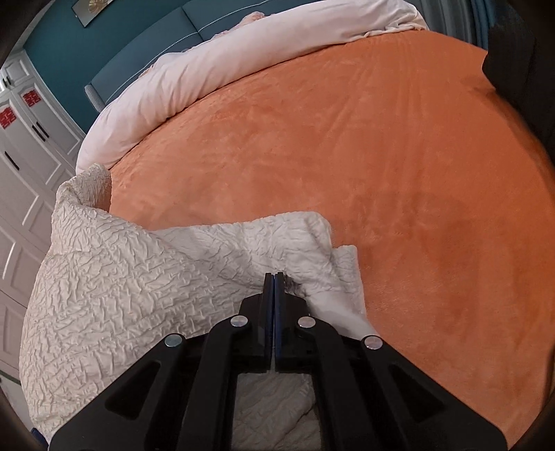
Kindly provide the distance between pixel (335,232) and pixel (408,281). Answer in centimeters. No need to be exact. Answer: 6 centimeters.
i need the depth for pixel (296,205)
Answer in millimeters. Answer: 167 millimeters.
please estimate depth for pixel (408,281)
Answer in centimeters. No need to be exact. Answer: 10 centimeters.
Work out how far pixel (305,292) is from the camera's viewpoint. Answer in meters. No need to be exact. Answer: 0.11 meters.
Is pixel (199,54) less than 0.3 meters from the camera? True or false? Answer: False.
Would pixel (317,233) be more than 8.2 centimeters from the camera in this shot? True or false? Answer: True.
